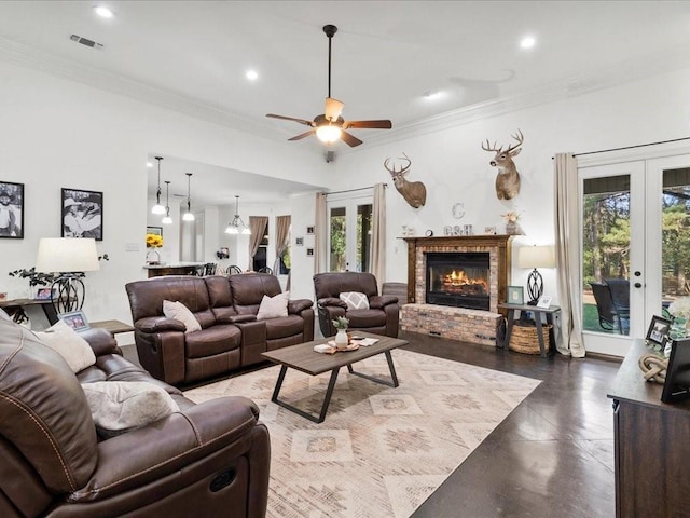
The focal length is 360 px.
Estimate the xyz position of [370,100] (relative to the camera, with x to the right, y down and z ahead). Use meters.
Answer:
(0.39, -2.42, 5.57)

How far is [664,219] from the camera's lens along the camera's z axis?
436 centimetres

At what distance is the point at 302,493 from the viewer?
2.02 metres

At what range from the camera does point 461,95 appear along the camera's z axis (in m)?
5.42

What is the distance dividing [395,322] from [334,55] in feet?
11.7

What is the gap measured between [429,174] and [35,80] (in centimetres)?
565

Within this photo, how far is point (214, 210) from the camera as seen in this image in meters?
12.0

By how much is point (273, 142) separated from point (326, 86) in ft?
6.87

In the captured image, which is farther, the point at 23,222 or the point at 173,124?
the point at 173,124

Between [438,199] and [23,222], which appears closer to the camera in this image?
[23,222]

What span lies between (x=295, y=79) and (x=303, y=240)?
427 centimetres

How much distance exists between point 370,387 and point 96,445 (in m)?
2.67

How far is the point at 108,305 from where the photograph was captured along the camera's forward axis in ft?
16.2

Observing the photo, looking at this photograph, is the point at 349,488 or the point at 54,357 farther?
the point at 349,488

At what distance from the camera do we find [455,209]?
6.16 meters

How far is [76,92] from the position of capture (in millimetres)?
4609

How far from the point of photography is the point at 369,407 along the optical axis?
3.12 m

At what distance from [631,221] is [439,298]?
2859mm

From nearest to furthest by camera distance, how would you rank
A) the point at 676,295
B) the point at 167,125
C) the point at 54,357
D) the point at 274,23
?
the point at 54,357 < the point at 274,23 < the point at 676,295 < the point at 167,125

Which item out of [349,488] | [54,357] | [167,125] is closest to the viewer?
[54,357]

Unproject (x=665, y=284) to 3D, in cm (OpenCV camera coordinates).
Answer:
(386, 30, 438)

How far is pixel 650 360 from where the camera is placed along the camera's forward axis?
1726 millimetres

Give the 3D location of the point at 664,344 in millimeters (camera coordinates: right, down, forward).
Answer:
(1746, 468, 1988)
